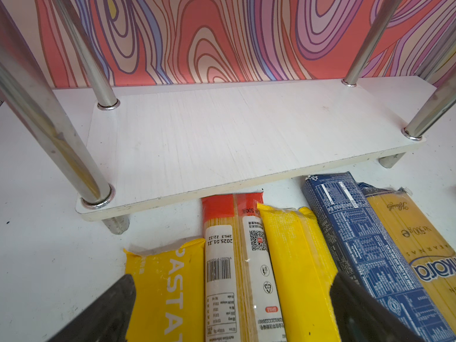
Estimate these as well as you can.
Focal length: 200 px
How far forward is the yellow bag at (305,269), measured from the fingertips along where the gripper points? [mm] About 86 millimetres, forward only.
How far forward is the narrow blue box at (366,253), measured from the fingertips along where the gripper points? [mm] About 100 millimetres, forward only.
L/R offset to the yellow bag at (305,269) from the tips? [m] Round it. I'd say 0.08 metres right.
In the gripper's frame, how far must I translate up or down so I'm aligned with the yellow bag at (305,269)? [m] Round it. It's 0.10 metres down in the gripper's frame.
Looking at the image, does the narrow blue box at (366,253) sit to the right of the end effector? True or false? True.
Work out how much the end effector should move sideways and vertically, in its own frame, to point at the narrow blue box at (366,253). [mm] It's 156 millimetres right and 91 millimetres down.
